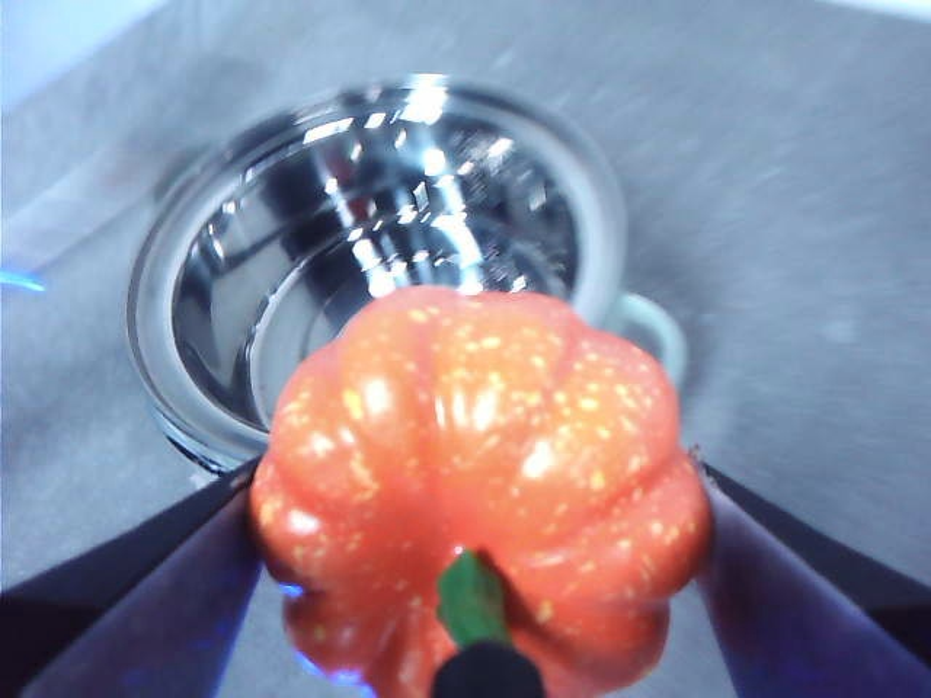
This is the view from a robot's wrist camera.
(1) How far into the scene is the green stem located at (x=470, y=614), counting from the camera? Measure in m. Round it. Number only.
Solution: 0.08
